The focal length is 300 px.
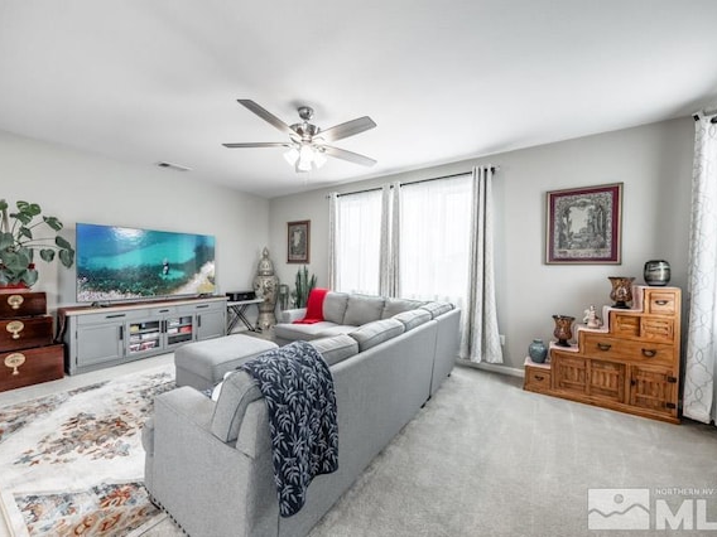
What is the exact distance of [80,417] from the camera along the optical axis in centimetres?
234

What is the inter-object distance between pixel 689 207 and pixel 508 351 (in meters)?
2.09

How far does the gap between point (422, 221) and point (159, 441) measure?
11.6ft

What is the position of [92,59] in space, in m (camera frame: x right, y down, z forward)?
(-1.75, -1.37, 1.96)

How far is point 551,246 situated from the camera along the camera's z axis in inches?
126

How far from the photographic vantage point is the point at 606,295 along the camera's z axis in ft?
9.69

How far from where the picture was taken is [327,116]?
2.67 metres

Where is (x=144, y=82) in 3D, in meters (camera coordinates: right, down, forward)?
(-1.58, -1.38, 2.20)

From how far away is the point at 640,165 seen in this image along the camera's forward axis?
279cm

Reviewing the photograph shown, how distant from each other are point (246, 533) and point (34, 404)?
2793 millimetres

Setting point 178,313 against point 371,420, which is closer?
point 371,420

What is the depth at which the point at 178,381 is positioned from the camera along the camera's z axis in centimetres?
275

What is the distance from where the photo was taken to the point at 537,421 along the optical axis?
7.94 ft

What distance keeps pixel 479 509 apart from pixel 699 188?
2947mm

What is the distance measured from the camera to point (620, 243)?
9.41 feet

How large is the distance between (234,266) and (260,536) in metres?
4.76

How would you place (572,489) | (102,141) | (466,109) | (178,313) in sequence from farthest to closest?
(178,313) → (102,141) → (466,109) → (572,489)

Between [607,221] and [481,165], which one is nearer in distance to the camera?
[607,221]

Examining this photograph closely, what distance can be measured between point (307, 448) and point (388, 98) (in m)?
2.44

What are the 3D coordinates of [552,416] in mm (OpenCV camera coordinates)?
(1629, 1245, 2498)

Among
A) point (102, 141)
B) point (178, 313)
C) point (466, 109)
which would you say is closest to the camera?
point (466, 109)

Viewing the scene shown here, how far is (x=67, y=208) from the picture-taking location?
11.6 feet

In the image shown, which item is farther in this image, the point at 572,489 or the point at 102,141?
the point at 102,141
